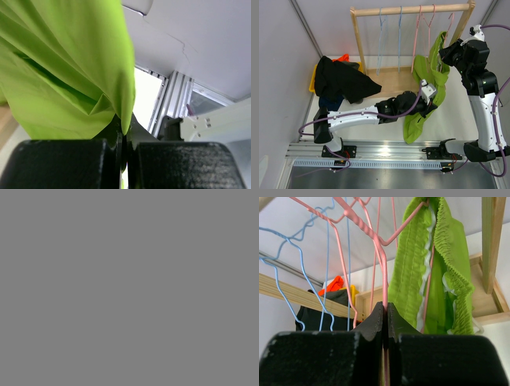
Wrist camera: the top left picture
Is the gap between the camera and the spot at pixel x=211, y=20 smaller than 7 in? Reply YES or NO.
NO

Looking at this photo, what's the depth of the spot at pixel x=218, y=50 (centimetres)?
48.4 cm

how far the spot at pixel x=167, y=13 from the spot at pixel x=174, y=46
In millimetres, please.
115 mm

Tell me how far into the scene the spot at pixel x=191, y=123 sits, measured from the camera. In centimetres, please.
29.5 cm

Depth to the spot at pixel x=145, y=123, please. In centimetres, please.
48.5 cm

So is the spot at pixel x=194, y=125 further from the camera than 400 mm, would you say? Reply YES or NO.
NO

